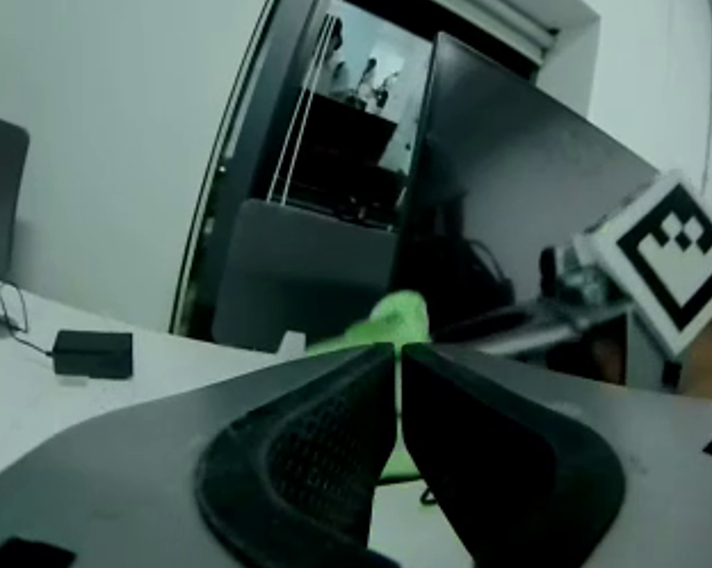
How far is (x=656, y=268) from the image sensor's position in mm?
119

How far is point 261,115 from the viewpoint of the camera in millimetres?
718

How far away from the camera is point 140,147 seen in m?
0.611

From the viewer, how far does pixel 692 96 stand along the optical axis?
37.40 inches

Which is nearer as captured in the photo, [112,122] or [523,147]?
[523,147]

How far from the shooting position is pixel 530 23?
2.542 ft

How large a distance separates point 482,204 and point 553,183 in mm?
99

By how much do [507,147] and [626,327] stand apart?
7.82 inches

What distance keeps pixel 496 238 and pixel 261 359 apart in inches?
17.34

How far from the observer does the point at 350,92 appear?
2.654ft

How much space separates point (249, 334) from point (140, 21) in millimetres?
649

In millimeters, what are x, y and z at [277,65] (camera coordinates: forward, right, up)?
(685, -197, 496)

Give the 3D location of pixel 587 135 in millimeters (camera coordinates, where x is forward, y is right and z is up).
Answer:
(311, 262, 153)

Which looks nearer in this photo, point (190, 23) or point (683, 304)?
point (683, 304)

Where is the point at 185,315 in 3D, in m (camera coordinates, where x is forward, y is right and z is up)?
(0.800, -0.394, -0.088)

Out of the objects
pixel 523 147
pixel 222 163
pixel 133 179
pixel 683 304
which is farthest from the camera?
pixel 222 163

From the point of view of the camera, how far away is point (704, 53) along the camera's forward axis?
36.34 inches

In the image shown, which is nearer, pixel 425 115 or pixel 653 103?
pixel 425 115

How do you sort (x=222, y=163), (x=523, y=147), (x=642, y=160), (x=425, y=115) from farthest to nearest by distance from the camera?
(x=222, y=163)
(x=642, y=160)
(x=523, y=147)
(x=425, y=115)

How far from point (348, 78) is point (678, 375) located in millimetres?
908

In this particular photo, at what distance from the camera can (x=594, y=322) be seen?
0.131m

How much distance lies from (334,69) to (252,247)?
562mm

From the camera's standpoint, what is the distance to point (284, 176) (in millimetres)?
799
